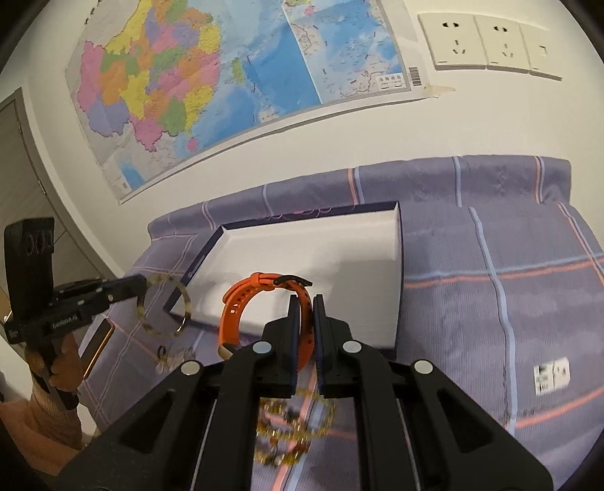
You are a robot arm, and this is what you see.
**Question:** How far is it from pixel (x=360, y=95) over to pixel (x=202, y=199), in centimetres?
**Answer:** approx. 41.8 cm

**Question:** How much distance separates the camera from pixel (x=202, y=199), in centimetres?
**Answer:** approx. 51.6 cm

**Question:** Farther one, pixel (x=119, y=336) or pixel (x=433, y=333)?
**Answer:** pixel (x=119, y=336)

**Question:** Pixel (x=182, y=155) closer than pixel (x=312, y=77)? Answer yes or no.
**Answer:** no

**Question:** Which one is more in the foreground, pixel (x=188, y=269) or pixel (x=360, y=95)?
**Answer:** pixel (x=360, y=95)

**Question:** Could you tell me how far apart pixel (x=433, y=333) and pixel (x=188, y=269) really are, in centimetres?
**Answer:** approx. 33.6 cm

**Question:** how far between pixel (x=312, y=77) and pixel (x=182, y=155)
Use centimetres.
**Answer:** approx. 32.7 cm

